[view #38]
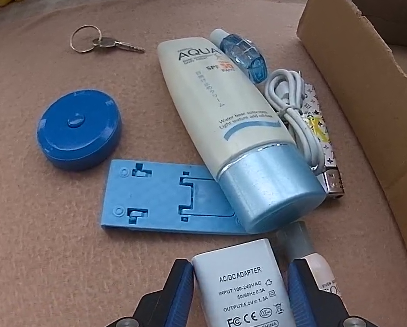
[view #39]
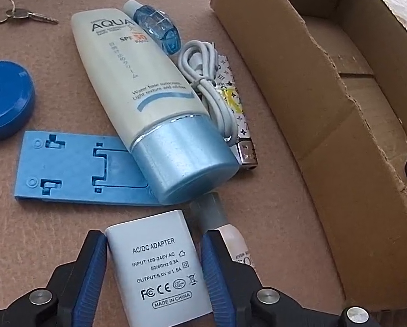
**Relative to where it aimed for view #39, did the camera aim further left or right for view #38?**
left

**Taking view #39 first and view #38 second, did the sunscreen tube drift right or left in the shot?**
right

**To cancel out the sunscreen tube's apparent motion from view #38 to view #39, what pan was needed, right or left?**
left

